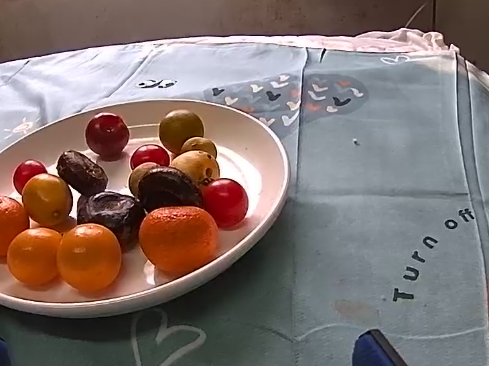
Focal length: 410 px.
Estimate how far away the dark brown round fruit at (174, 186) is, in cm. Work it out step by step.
Actual size ≈ 3.8 cm
Edge pixels: (138, 190), (197, 185)
Size in the image = √((197 − 138)² + (190 − 185)²) = 59 px
Distance from the camera = focal length × actual size ÷ size in the image = 410 × 3.8 ÷ 59 = 26.4 cm
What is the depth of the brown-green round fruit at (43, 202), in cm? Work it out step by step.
Actual size ≈ 3.5 cm
Edge pixels: (31, 217), (64, 180)
Size in the image = √((64 − 31)² + (217 − 180)²) = 50 px
Distance from the camera = focal length × actual size ÷ size in the image = 410 × 3.5 ÷ 50 = 28.7 cm
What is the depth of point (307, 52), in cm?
52.9
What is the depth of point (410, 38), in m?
0.550
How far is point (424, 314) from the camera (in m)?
0.192
